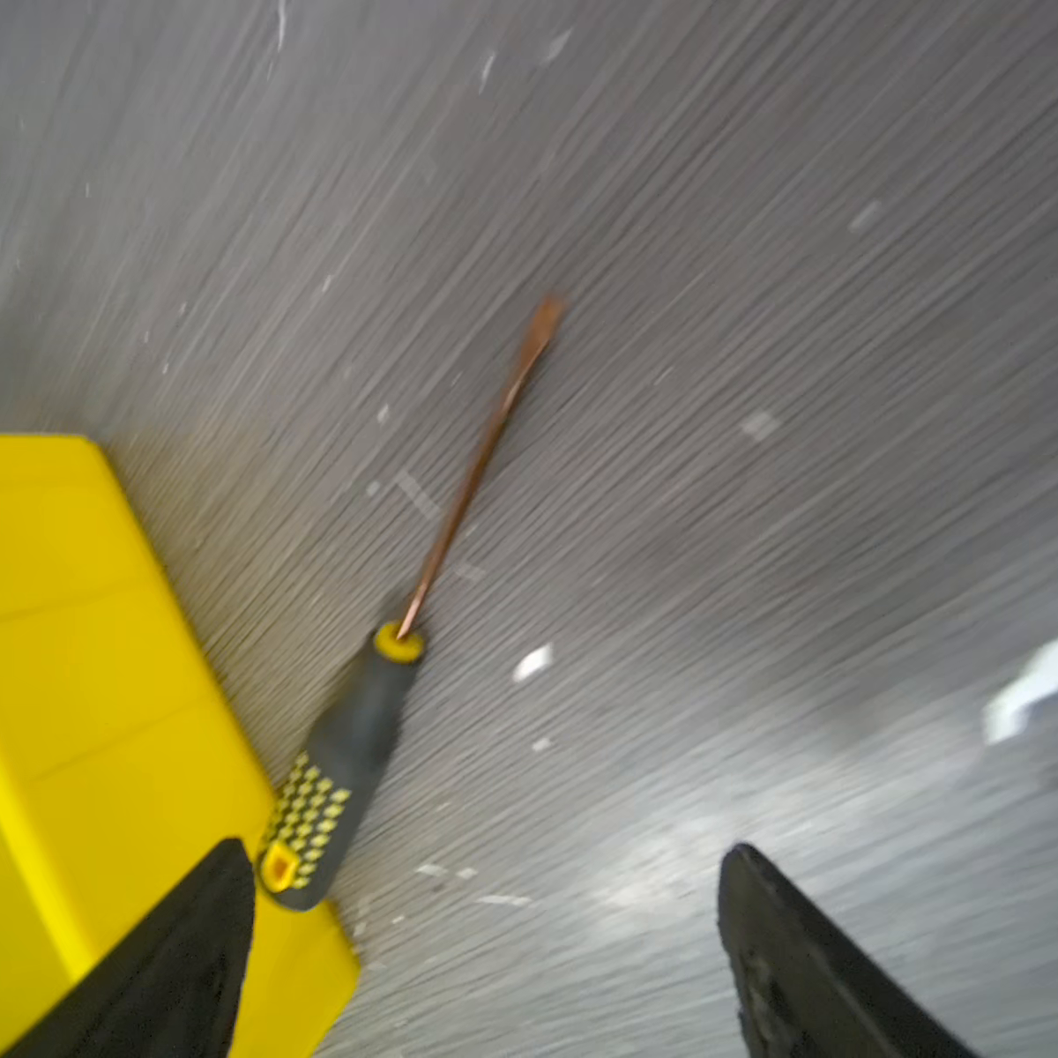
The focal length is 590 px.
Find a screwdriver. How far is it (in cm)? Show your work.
Pixel: (330, 787)
Opposite edges: (275, 899), (564, 304)
Size in the image = √((564 − 275)² + (899 − 304)²) = 661 px
Physical size ≈ 19.5 cm
Distance = focal length × physical size / size in the image = 590 × 19.5 / 661 = 17.4 cm
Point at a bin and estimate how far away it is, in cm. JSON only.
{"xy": [12, 762], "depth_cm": 16.0}
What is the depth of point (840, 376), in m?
0.123
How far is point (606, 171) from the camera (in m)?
0.136
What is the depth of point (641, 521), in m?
0.145
